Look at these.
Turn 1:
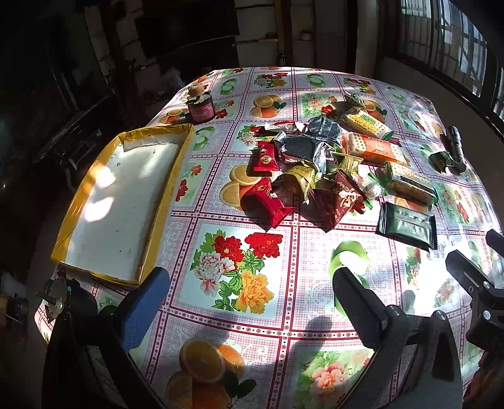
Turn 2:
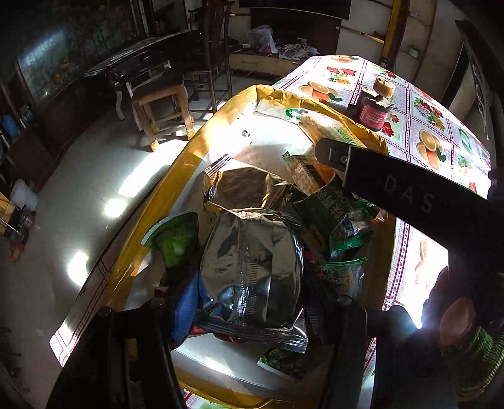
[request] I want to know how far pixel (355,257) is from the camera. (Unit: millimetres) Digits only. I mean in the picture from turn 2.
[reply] 156
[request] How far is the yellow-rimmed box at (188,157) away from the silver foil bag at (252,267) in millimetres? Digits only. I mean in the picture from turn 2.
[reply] 111
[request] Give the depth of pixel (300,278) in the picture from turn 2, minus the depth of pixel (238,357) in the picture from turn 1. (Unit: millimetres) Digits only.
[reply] -45
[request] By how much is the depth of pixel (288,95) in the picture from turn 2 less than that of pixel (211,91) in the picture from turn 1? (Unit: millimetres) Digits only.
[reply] 282
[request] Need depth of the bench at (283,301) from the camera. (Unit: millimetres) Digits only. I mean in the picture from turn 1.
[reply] 170
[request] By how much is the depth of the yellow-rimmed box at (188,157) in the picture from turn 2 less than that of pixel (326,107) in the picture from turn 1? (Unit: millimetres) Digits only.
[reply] 209
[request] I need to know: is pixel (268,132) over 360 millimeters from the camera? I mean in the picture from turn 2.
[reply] No
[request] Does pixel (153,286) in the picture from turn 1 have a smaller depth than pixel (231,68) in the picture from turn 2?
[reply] Yes
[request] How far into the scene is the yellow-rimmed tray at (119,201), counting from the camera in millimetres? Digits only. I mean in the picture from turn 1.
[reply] 272
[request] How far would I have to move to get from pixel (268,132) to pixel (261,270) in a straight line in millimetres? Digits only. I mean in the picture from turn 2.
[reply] 185
